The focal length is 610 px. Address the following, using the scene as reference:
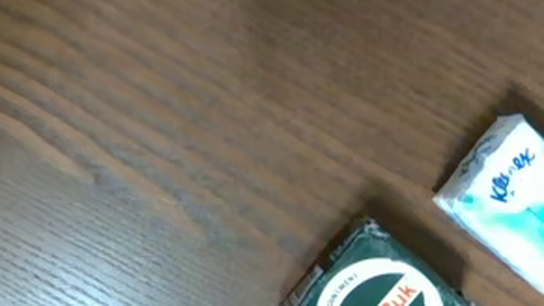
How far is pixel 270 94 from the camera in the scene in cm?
28.7

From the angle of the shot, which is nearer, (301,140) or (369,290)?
(369,290)

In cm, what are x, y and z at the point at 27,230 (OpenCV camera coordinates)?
(-11.5, 3.6, 28.0)

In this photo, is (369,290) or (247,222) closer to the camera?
(369,290)

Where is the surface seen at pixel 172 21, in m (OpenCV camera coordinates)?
(-0.047, -0.062, 0.282)

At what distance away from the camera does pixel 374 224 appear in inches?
10.76

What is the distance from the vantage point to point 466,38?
29.3cm

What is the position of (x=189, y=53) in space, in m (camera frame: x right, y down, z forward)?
(-0.039, -0.047, 0.283)

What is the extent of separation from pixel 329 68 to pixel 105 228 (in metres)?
0.130

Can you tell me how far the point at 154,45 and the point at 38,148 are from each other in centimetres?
7.3

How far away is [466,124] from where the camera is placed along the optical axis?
295mm

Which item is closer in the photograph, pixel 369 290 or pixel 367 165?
pixel 369 290

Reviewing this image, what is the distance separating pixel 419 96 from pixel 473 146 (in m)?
0.035

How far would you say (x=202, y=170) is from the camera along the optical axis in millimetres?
286

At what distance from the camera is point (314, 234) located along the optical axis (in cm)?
29.1

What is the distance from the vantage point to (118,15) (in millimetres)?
280

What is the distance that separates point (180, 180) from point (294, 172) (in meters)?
0.054

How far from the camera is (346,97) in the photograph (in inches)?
11.41

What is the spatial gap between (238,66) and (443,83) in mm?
98

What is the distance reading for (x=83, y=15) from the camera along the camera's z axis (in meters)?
0.279

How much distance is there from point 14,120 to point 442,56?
0.205 m
